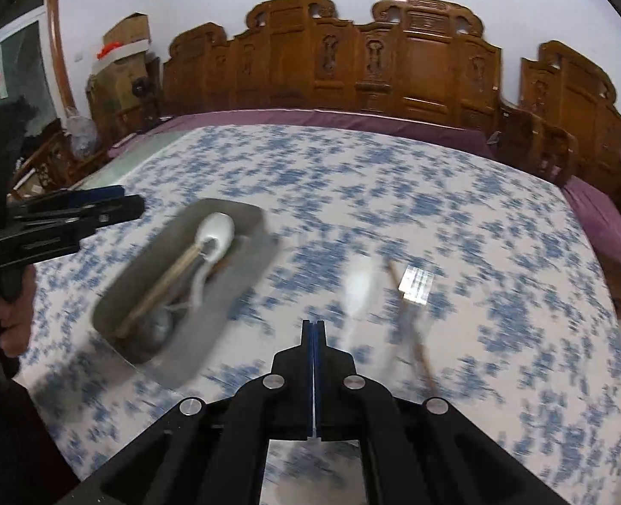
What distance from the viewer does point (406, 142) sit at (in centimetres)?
54.1

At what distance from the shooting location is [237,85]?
128.6 centimetres

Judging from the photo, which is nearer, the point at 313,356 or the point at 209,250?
the point at 313,356

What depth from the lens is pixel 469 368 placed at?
19.2cm

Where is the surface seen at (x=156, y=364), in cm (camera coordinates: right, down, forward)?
(-12.0, 8.6, 16.7)

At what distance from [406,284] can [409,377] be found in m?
0.103

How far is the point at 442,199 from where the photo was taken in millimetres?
376

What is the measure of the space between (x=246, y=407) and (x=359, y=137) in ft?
1.975

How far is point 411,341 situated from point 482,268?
14.3cm

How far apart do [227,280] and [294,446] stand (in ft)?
0.507

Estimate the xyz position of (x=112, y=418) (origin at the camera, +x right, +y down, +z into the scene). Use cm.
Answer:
(-19.9, 16.1, 16.7)

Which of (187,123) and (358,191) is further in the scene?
(187,123)

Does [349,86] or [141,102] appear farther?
[141,102]

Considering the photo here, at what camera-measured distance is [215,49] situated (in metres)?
1.203

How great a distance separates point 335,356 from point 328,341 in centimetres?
14.1

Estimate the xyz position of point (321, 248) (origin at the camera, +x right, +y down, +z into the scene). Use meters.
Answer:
(0.013, -0.005, 0.314)

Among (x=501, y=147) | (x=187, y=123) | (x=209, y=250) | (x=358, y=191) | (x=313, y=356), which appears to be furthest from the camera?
(x=187, y=123)

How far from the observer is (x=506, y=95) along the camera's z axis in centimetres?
80.7

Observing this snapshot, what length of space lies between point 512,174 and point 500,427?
53.6 cm

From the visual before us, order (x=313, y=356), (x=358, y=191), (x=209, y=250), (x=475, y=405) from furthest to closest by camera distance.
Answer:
(x=358, y=191) → (x=209, y=250) → (x=475, y=405) → (x=313, y=356)

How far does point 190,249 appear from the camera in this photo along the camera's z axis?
32.5cm

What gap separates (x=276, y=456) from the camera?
157 mm

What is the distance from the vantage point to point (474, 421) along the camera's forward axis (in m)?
0.156
